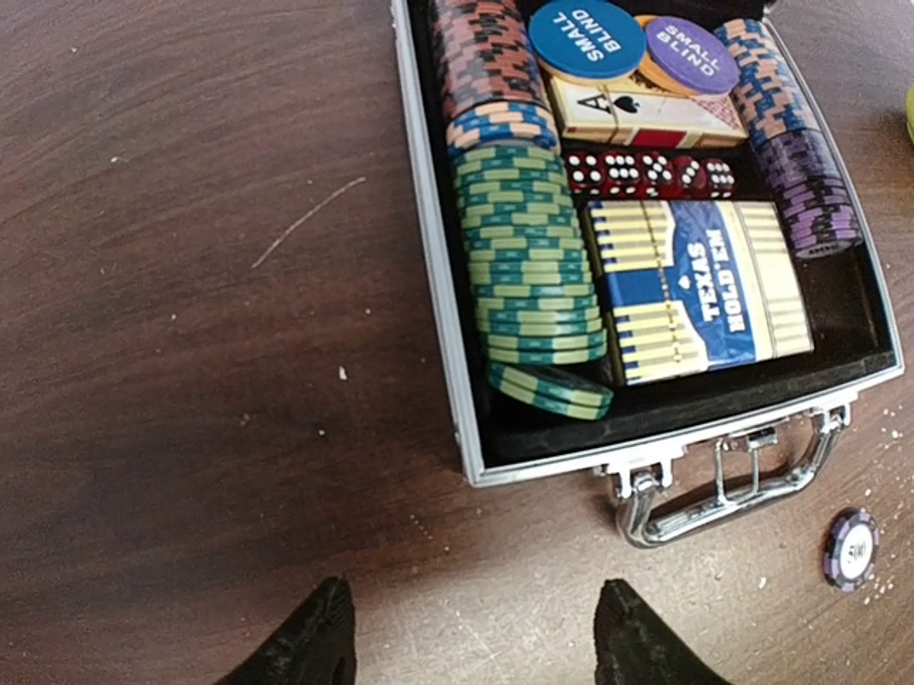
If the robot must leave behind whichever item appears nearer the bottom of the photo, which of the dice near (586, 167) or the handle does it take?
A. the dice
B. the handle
A
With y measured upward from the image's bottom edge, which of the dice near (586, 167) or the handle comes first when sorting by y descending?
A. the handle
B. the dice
B
